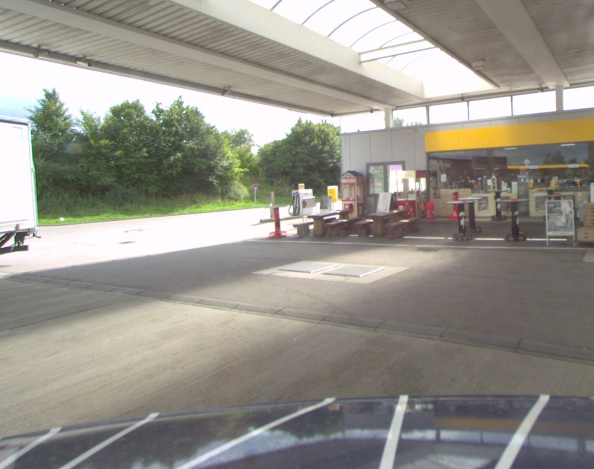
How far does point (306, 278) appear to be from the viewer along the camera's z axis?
8270mm

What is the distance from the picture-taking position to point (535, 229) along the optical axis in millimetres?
12510

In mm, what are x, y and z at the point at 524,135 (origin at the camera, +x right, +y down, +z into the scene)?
(8244, -3532, 13483)

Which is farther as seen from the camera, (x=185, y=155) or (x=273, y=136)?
(x=273, y=136)

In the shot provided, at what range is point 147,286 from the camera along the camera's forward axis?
29.4 ft

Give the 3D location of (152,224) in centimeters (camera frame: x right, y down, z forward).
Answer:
(-760, -68, 2616)

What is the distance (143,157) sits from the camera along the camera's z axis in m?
33.0

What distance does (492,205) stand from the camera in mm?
14838

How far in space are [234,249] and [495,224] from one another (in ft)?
29.0

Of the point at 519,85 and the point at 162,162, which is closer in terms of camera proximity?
the point at 519,85

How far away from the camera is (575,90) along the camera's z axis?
12.5 m

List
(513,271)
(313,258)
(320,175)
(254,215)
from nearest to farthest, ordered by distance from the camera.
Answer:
(513,271), (313,258), (254,215), (320,175)

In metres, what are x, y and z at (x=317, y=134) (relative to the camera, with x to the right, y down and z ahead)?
(2.18, -10.16, 42.38)

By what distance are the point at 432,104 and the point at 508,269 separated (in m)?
10.8

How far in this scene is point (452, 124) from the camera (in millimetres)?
15276

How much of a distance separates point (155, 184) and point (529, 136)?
2719 centimetres

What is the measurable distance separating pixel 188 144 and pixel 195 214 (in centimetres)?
591

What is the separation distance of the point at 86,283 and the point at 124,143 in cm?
2461

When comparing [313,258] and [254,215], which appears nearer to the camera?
[313,258]

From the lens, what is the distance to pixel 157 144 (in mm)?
32795

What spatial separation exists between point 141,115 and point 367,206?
2231 centimetres

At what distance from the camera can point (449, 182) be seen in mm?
19053

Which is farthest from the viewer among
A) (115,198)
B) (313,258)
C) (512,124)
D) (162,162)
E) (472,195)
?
(162,162)
